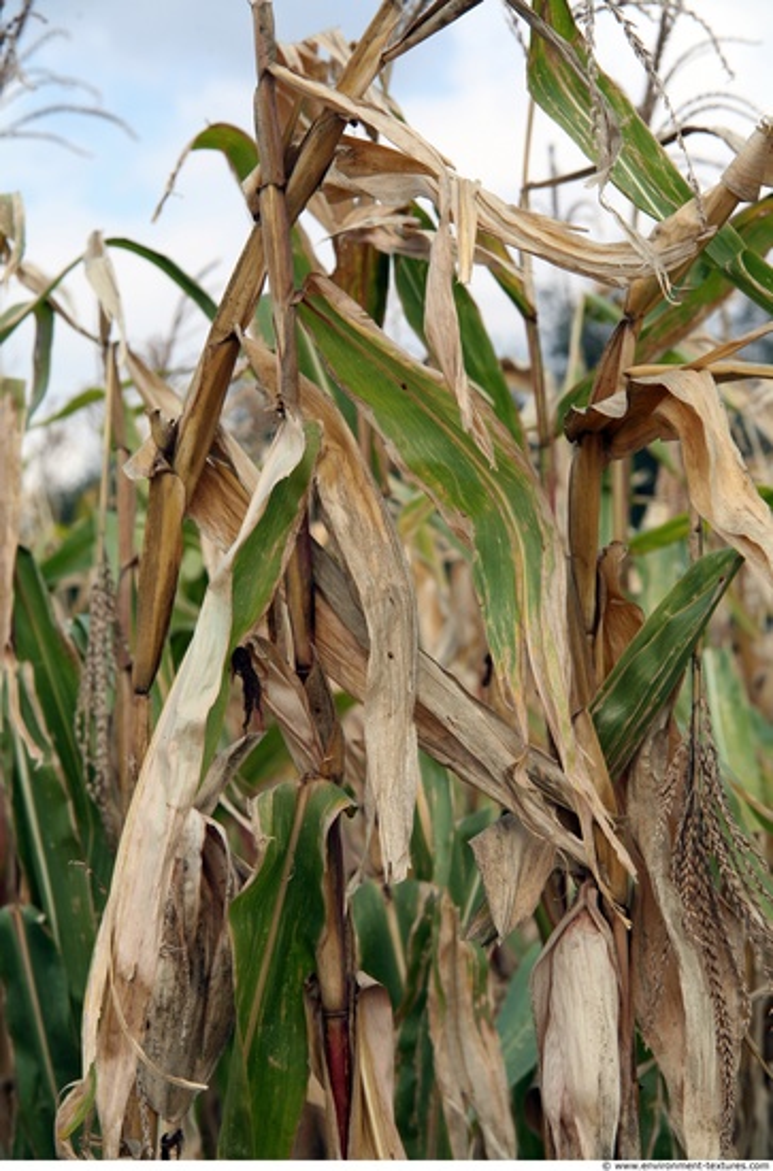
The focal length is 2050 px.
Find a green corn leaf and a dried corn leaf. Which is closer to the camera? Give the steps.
Green corn leaf: pixel (60, 705), depth ≈ 198.8 cm
Dried corn leaf: pixel (182, 784), depth ≈ 134.1 cm
Comparison: 134.1 < 198.8
Closer: dried corn leaf
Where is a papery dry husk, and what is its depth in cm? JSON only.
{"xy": [580, 1033], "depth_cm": 144.9}
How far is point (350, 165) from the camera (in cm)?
148.8
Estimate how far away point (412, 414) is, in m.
1.489
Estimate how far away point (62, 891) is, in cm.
197.1
